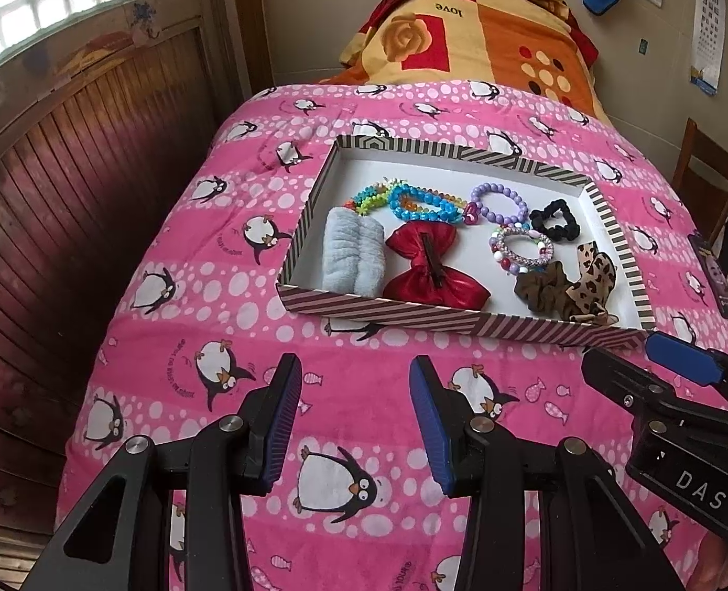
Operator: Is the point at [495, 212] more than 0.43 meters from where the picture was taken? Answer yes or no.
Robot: No.
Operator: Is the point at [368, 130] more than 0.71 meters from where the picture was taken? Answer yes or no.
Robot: No.
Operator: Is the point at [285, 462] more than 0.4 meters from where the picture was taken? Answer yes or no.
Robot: No.
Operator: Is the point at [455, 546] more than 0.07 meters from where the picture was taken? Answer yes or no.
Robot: Yes.
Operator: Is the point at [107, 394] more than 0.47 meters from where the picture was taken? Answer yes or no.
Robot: No.
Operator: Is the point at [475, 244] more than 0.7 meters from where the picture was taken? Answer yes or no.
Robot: No.
